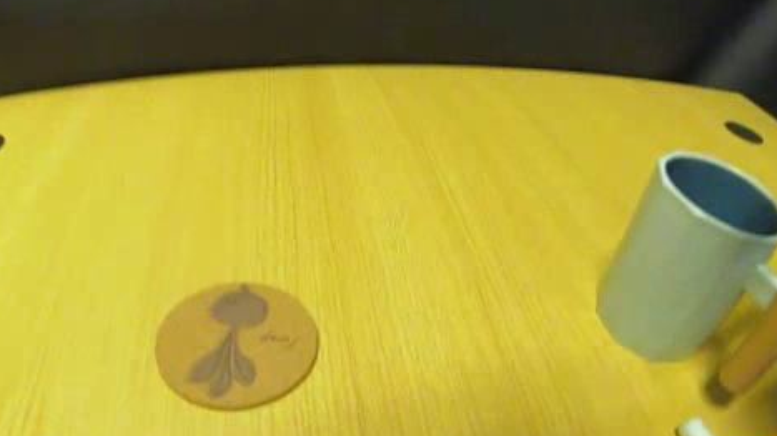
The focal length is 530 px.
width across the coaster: 8.0 cm
